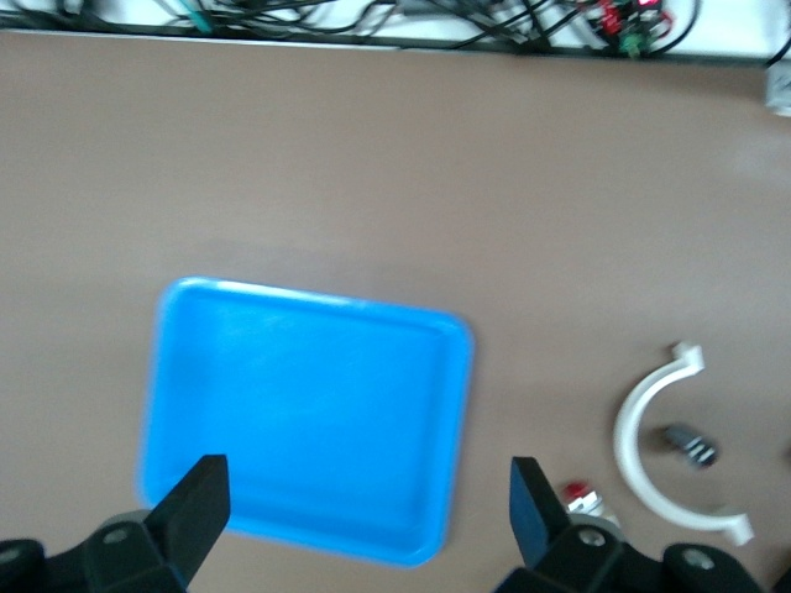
> the blue tray located at (328, 395) how wide
No need to be exact.
approximately 336 mm
